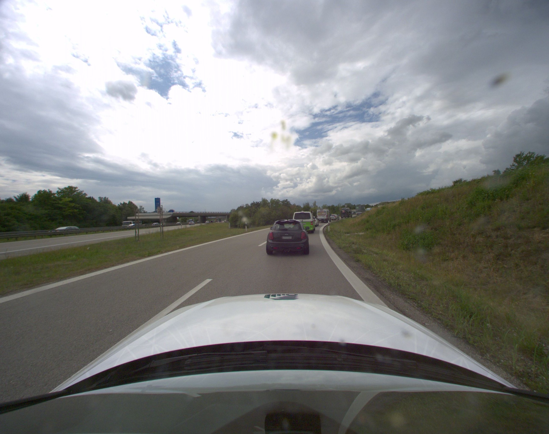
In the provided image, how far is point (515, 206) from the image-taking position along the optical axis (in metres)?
7.36

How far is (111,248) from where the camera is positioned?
41.8 feet

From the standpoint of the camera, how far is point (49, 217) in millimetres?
48386

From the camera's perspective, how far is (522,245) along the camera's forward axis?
569 cm

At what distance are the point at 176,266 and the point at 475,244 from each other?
388 inches

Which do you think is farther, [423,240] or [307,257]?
[423,240]

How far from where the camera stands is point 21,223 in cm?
3972

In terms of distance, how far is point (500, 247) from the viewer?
6105 millimetres

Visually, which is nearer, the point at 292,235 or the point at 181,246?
the point at 292,235

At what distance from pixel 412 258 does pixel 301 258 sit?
4179mm

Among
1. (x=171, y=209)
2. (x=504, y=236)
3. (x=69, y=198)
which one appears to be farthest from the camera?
(x=69, y=198)

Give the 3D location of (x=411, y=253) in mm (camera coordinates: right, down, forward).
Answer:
(5755, 1597, 8908)

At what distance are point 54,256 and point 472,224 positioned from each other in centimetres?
1775

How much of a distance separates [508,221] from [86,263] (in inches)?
572

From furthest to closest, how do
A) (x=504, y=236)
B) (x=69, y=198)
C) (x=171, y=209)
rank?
1. (x=69, y=198)
2. (x=171, y=209)
3. (x=504, y=236)

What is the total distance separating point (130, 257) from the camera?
839 centimetres

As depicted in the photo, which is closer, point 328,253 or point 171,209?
point 328,253

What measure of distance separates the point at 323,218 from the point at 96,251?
33.1m

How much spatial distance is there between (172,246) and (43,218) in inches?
2209

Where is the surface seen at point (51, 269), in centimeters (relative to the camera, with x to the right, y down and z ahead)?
(-751, 175, 681)

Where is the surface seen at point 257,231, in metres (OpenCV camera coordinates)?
(-2.22, 1.66, 21.64)

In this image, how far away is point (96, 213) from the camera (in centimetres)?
5956

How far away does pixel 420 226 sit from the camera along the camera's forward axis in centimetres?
1126
